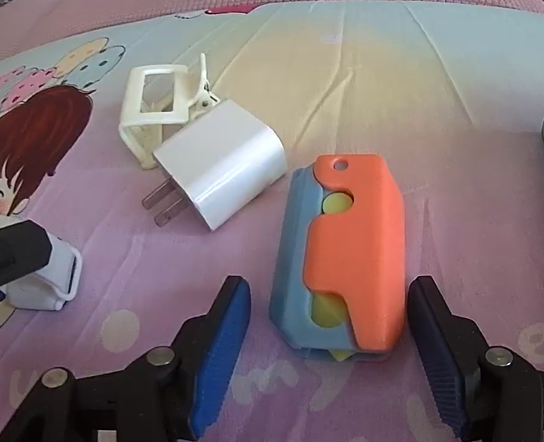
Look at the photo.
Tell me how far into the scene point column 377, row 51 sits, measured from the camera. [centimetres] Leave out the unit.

19.3

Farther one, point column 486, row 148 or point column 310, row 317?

point column 486, row 148

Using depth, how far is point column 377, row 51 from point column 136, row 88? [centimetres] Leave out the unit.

13.4

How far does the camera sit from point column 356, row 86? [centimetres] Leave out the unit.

17.9

